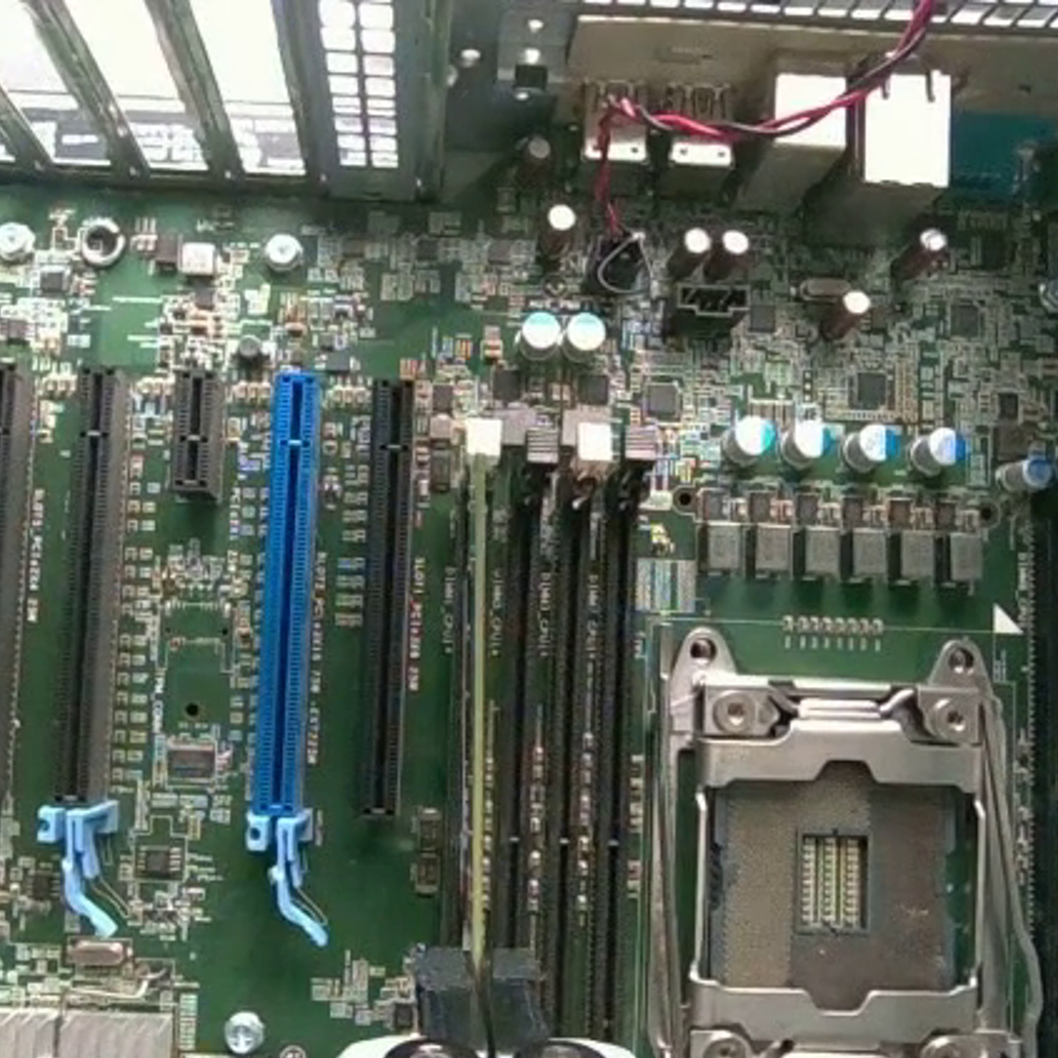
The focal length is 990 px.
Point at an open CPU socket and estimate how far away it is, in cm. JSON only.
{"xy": [834, 864], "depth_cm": 20.6}
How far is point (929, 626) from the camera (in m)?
0.212
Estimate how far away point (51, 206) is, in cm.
21.5
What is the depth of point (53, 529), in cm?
21.0
